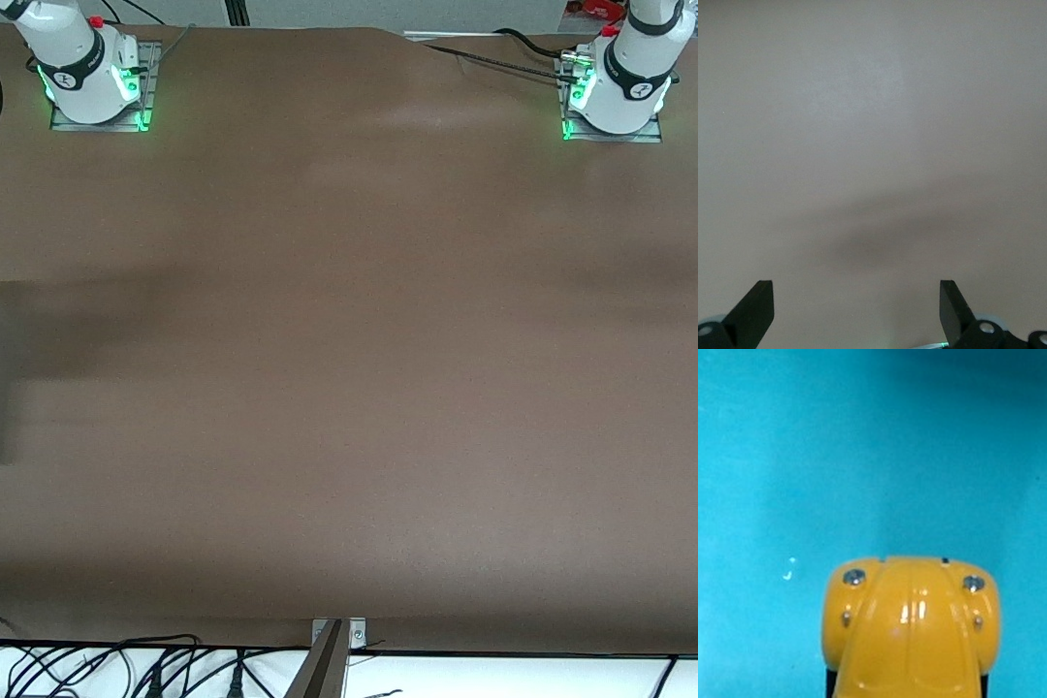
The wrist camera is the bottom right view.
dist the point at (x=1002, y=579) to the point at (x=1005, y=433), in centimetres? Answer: about 6.5 centimetres
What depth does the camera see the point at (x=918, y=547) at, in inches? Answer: about 9.6 inches
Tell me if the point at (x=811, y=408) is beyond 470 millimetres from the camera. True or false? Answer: false
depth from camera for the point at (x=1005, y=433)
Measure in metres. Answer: about 0.245 metres
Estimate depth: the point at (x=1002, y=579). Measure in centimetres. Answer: about 24.9 centimetres
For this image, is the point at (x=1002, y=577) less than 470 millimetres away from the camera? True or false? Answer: true
